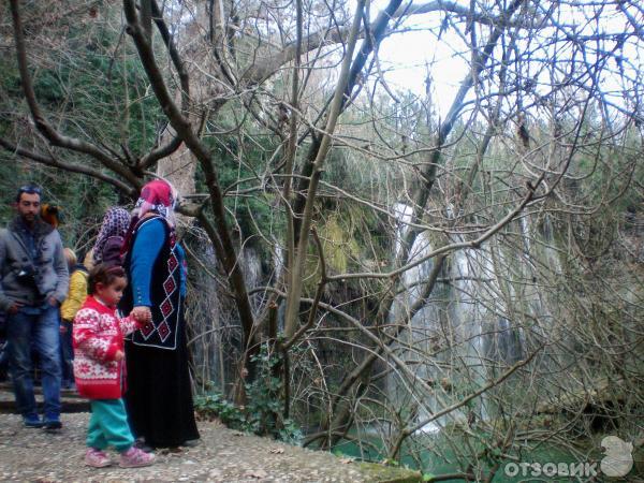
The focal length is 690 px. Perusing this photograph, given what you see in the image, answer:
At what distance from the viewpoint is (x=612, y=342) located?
680cm

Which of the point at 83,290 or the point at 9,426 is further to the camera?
the point at 83,290

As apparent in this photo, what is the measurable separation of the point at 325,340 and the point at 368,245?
5.90ft

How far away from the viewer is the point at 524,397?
276 inches

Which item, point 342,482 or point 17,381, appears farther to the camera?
point 17,381

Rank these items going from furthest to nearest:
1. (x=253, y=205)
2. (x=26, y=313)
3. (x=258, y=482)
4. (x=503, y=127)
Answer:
(x=253, y=205) > (x=503, y=127) > (x=26, y=313) > (x=258, y=482)

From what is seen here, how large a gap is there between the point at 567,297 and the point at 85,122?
6.24m

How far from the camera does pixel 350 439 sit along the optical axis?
8.19 metres

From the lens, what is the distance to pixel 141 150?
10.8 m

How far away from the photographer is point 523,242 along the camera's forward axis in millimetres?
7078

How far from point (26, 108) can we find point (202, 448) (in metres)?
5.95

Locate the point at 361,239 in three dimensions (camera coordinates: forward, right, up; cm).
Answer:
(981, 56, 2)

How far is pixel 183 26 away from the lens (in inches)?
344

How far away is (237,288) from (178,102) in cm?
298

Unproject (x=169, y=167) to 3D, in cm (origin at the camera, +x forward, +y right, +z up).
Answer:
(944, -211, 101)

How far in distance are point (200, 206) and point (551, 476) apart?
442cm

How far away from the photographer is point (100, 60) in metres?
10.1

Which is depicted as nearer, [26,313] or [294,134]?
[26,313]

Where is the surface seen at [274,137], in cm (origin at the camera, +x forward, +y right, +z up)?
(927, -65, 140)

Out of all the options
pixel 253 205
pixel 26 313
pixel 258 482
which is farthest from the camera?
pixel 253 205

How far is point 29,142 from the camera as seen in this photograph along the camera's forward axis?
905 cm

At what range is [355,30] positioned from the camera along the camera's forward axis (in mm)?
5719

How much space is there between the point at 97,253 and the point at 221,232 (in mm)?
1730
